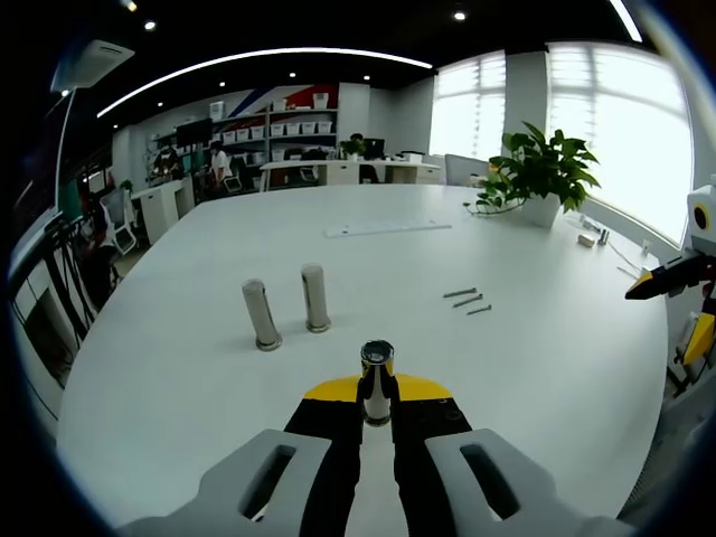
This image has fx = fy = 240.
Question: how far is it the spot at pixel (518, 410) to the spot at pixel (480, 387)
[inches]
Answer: roughly 1.6 in

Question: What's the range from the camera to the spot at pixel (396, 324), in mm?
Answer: roughly 238 mm

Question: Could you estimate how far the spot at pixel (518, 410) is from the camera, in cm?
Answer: roughly 14.3 cm

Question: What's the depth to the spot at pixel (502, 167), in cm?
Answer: roughly 63.0 cm

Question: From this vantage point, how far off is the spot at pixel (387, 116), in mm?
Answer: roughly 4781 mm

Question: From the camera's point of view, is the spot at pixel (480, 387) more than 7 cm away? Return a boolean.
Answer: true

